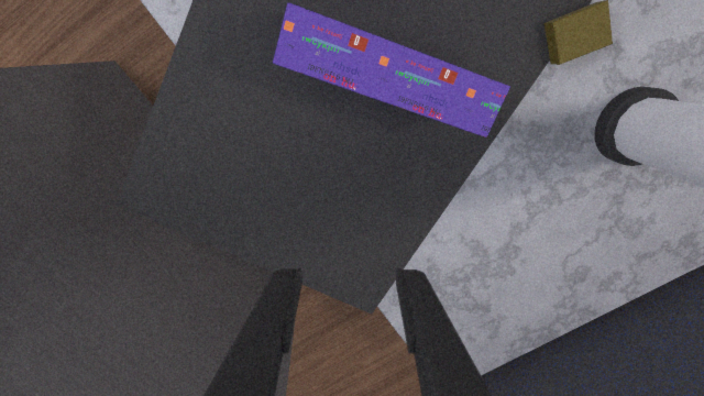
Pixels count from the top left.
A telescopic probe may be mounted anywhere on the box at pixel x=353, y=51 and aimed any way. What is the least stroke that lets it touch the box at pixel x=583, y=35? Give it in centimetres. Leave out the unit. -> 9.0
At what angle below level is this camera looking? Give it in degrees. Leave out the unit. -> 68
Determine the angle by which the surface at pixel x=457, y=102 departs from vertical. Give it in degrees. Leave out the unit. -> 90
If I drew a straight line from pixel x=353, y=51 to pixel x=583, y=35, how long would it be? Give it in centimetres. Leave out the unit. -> 26.0
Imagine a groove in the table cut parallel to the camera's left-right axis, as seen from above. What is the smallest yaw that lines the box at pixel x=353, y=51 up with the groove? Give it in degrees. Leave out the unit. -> 19
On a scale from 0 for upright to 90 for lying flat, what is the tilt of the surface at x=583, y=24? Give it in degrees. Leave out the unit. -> 90
